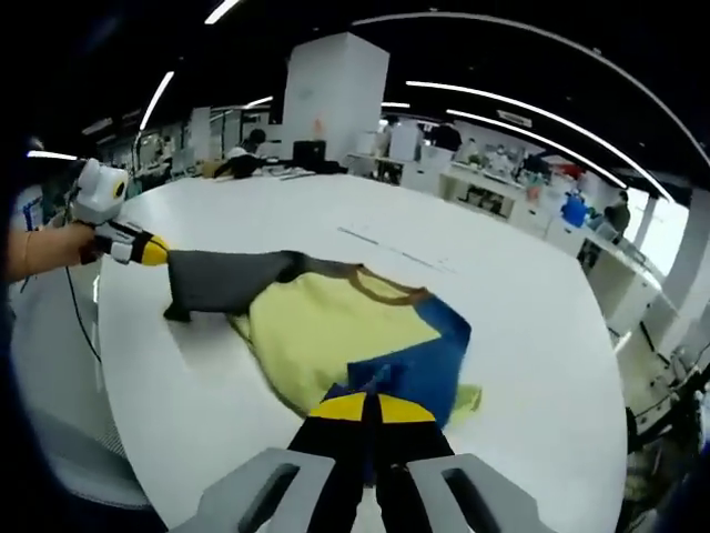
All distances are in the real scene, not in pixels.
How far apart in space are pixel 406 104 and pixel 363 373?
648.5 centimetres

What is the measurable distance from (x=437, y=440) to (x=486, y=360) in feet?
0.841

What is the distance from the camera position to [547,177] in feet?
13.423

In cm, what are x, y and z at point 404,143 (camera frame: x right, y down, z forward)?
(39.8, -152.6, 215.9)

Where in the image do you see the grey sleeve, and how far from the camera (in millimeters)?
(227, 280), 280 millimeters

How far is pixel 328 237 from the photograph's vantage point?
1.696 feet

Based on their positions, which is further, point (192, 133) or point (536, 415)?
point (192, 133)

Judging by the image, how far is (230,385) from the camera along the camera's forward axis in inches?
8.25

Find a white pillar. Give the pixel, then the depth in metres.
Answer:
(333, 101), 2.220 metres

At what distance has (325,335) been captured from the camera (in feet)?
0.931

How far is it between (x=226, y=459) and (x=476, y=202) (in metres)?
5.189

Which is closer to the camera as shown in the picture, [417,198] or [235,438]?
[235,438]

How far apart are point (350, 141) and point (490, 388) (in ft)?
10.559

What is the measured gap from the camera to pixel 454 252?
1.747ft

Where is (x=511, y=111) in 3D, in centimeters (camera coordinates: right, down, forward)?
(356.6, -431.9, 375.1)

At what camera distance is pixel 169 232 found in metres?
0.486

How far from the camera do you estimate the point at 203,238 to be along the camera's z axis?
18.51 inches

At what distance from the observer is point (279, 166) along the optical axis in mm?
1058

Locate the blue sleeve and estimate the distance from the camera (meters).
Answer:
(417, 361), 0.233 meters

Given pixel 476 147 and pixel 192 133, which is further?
pixel 476 147
